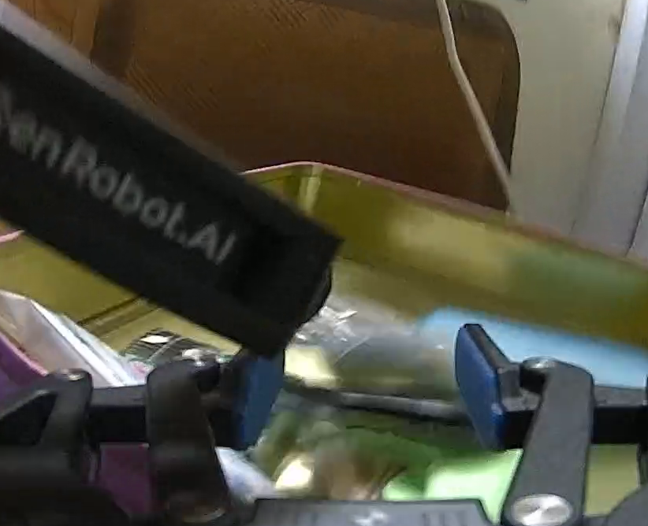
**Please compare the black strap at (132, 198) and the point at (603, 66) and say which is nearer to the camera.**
the black strap at (132, 198)

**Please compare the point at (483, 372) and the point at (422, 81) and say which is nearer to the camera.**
the point at (483, 372)

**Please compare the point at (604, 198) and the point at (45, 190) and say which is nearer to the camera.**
the point at (45, 190)

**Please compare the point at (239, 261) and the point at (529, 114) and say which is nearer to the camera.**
the point at (239, 261)

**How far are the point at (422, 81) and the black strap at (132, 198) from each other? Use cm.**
42.7 cm

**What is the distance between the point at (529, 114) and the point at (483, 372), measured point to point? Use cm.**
46.5 cm

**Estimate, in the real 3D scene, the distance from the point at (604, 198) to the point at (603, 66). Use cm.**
12.9 cm

